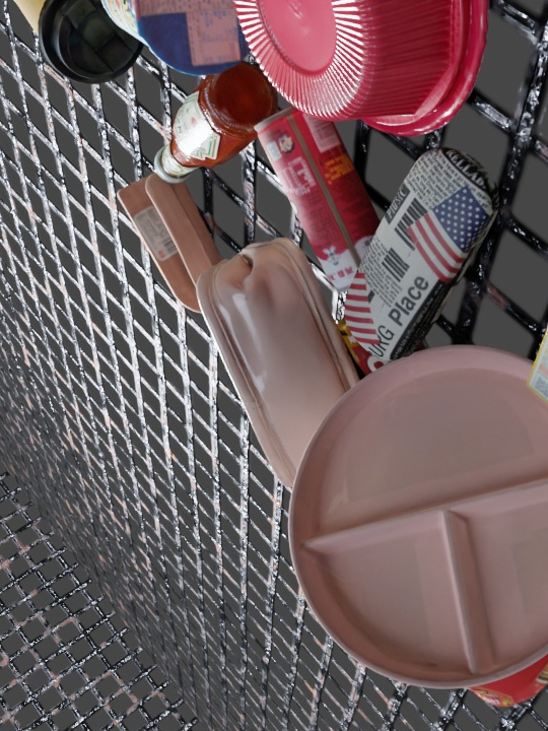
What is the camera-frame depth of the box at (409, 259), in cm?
62.0
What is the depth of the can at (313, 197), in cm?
67.3
